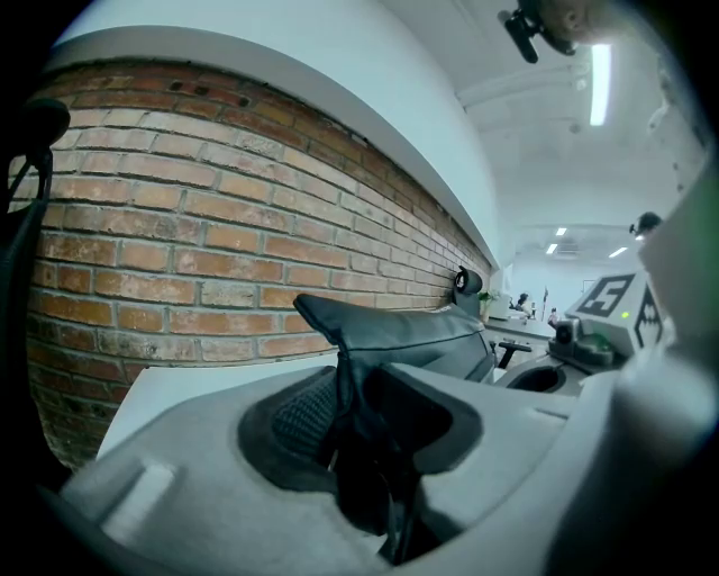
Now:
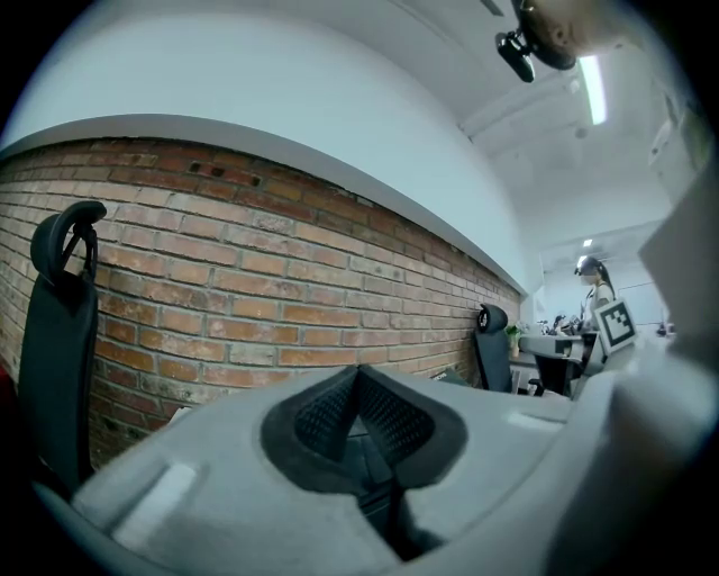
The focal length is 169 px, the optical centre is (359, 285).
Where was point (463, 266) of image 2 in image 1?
[446, 226]
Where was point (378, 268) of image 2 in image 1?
[368, 210]
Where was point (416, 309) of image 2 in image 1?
[402, 259]
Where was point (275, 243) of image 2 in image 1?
[260, 166]
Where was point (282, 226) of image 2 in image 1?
[269, 149]
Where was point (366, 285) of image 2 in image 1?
[357, 225]
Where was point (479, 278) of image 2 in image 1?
[458, 242]
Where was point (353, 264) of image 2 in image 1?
[344, 201]
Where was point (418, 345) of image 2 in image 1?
[402, 296]
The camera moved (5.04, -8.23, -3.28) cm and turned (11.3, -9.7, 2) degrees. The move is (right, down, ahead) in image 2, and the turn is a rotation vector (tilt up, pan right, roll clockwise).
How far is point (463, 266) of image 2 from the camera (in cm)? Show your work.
In image 1: (446, 226)
Lens distortion: too large to triangulate
Estimated depth ≈ 92.1 cm
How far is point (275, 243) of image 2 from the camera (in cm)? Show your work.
In image 1: (260, 166)
Lens distortion: too large to triangulate
Estimated depth ≈ 41.9 cm
